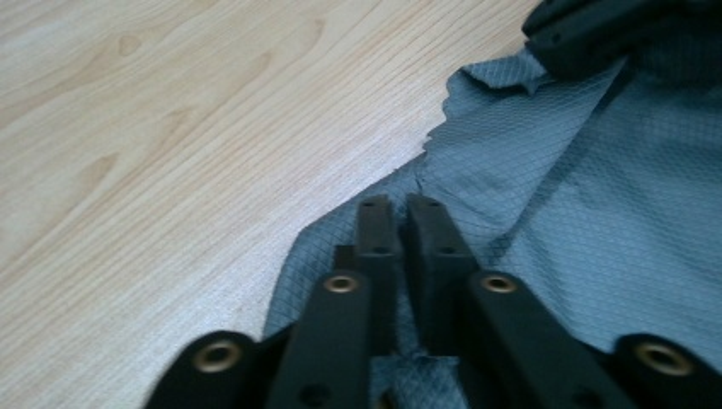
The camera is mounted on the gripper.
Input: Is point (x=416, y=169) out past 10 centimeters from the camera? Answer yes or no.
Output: yes
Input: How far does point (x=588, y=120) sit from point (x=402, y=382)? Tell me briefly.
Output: Straight-line distance, point (x=402, y=382) to point (x=588, y=120): 12.2 centimeters.
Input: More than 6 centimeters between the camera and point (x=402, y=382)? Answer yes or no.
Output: yes
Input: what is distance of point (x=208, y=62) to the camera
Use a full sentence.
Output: From the viewpoint of this photo, point (x=208, y=62) is 18.0 centimeters away.
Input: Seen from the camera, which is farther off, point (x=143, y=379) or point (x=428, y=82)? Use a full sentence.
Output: Depth comparison of point (x=143, y=379) and point (x=428, y=82): the farther is point (x=428, y=82).
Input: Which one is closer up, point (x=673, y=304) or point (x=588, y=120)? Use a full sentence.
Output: Of point (x=673, y=304) and point (x=588, y=120), the one in front from the camera's view is point (x=673, y=304).
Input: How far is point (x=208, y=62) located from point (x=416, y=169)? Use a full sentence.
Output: Going straight from point (x=208, y=62) to point (x=416, y=169) covers 12.2 centimeters.
